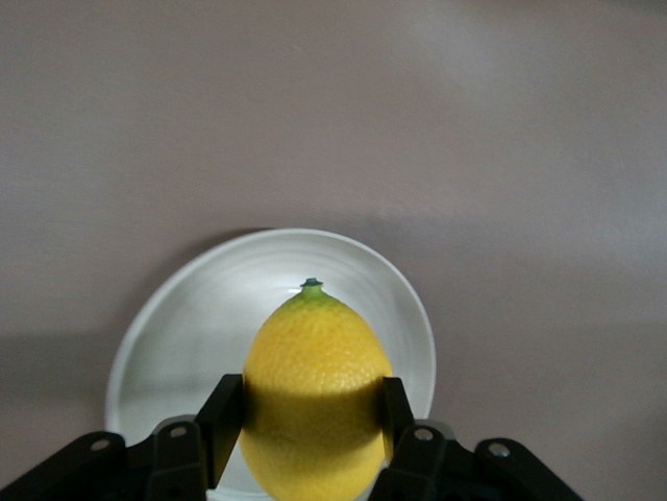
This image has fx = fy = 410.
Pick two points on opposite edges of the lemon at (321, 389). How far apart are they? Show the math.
Actual size ≈ 4.9 cm
Edges: (244, 389), (381, 389)
Apparent size = 381 - 244 = 137 px
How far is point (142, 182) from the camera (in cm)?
22.2
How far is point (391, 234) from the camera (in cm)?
28.2
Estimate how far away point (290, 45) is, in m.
0.245
